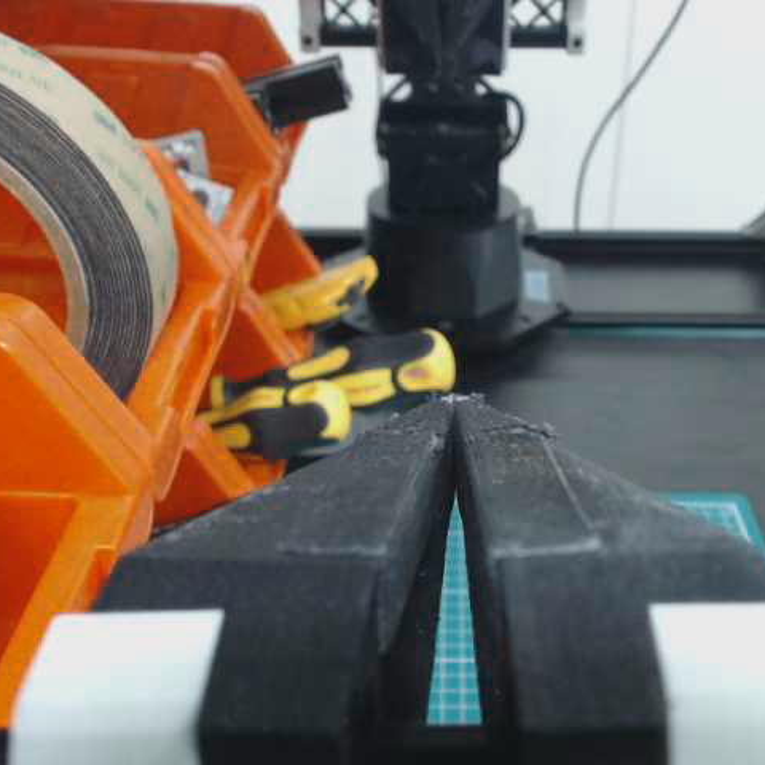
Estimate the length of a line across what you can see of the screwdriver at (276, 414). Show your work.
Real size ~ 3.6 cm
Endpoints: (273, 387), (281, 457)
Size in the image = sqrt((281 - 273)**2 + (457 - 387)**2) = 70 px
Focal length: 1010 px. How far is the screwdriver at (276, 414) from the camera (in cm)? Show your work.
Distance from the camera = focal length * real size / size in the image = 1010 * 3.6 / 70 = 51.9 cm
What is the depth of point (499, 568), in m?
0.06
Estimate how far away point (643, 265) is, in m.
0.89
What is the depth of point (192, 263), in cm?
42.8
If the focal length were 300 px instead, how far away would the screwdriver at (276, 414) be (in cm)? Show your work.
Distance from the camera = focal length * real size / size in the image = 300 * 3.6 / 70 = 15.4 cm
